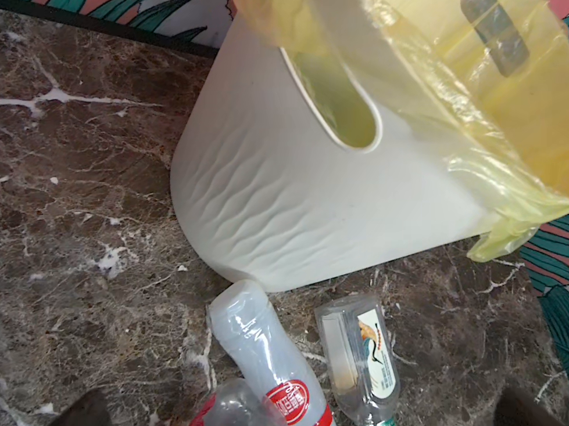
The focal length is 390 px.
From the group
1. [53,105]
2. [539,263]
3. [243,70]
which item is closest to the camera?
[243,70]

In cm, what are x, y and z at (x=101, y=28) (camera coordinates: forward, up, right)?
(45.0, 20.2, -21.1)

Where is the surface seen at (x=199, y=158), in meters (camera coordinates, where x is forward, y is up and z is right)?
(0.332, 0.045, -0.072)

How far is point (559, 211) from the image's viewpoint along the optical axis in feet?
0.62

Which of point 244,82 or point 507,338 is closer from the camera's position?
point 244,82

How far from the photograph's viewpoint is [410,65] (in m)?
0.15

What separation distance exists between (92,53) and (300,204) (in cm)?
31.7

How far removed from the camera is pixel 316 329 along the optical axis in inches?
17.67

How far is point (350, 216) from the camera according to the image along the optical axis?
240 millimetres

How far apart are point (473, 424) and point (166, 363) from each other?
1.342 feet

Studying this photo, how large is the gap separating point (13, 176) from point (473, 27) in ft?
1.41

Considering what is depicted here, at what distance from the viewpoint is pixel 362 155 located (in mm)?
197

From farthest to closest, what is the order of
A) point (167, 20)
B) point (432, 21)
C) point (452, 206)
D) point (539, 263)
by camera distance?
point (539, 263), point (167, 20), point (432, 21), point (452, 206)

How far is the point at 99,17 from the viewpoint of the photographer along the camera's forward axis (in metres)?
0.47

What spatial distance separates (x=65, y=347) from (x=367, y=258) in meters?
0.25

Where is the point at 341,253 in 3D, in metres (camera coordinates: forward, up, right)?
(0.285, -0.026, 0.042)

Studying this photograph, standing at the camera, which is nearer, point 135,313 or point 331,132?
point 331,132

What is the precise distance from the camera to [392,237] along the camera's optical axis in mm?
250

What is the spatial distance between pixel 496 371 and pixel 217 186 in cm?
50.7

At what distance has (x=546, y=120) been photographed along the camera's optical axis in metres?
0.30

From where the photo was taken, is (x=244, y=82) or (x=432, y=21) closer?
(x=244, y=82)

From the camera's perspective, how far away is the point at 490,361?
0.58 metres

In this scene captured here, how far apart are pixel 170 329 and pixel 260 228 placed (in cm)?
13.9
